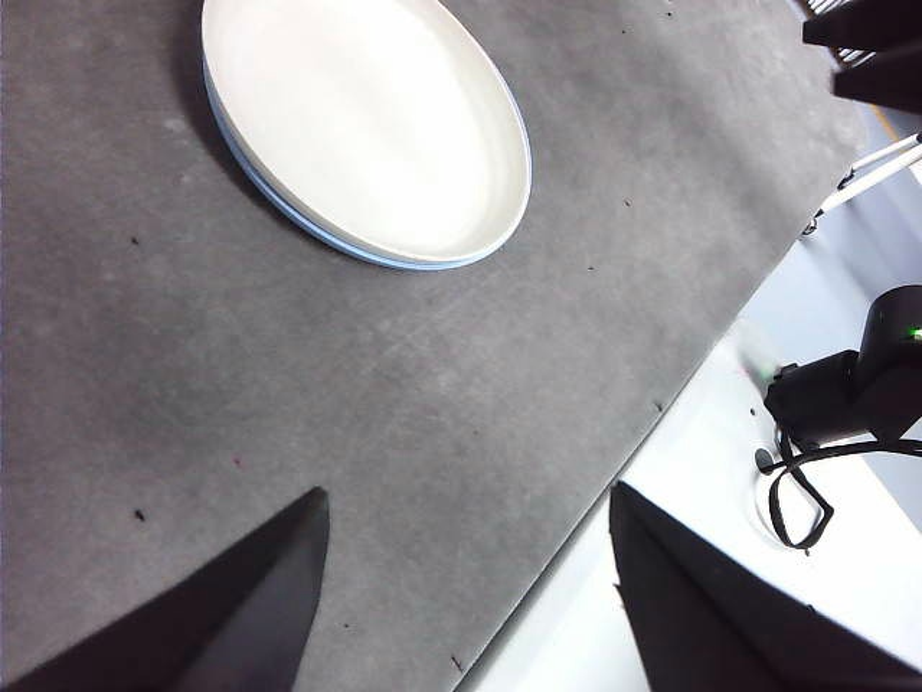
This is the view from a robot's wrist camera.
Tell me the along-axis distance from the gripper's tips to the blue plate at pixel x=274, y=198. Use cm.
22.6 cm in the pointing direction.
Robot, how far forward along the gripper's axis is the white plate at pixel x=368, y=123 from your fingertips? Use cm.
About 30.7 cm, forward only.
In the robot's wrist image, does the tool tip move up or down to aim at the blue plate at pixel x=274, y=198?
Direction: up.
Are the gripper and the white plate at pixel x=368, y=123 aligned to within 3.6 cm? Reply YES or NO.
NO
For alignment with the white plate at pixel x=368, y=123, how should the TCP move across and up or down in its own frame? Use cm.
It's 6.3 cm to the left and 5.9 cm up.
